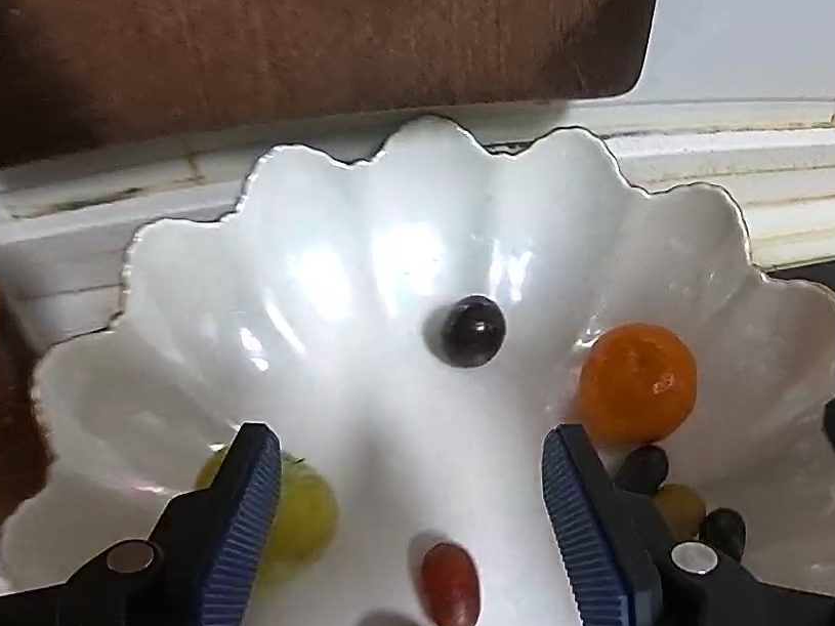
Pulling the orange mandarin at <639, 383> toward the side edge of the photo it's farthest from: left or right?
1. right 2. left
2
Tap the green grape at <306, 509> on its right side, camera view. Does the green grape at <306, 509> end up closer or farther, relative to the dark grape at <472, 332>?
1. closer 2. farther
2
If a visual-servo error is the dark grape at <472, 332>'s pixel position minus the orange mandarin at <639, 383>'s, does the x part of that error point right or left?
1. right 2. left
2
